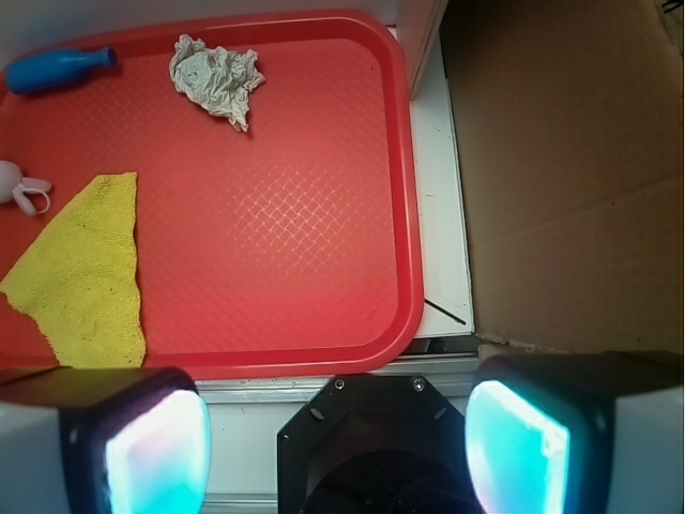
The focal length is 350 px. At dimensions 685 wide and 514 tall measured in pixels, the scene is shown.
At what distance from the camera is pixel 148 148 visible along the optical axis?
0.302m

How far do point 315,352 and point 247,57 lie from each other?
25.8 cm

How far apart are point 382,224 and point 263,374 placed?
0.506 feet

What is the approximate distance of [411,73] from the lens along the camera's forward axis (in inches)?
10.82

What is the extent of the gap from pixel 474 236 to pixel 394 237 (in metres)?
0.063

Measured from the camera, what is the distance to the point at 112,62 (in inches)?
11.88

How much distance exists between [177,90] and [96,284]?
18.1 cm

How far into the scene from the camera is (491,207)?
0.245m

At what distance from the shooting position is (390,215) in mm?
295

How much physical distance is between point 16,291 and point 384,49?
386 mm

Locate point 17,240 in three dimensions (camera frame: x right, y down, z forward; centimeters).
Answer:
(-27.7, -2.0, 29.6)

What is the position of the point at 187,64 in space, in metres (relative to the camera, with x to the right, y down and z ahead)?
(-0.121, -0.174, 0.301)

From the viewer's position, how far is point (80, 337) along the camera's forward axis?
11.34 inches

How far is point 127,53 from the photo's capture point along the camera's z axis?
1.011 feet

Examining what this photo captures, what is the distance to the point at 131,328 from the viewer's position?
11.30 inches

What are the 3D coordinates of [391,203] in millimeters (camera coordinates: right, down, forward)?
(55, -49, 295)

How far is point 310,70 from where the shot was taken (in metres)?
0.306

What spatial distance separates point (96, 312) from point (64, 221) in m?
0.086
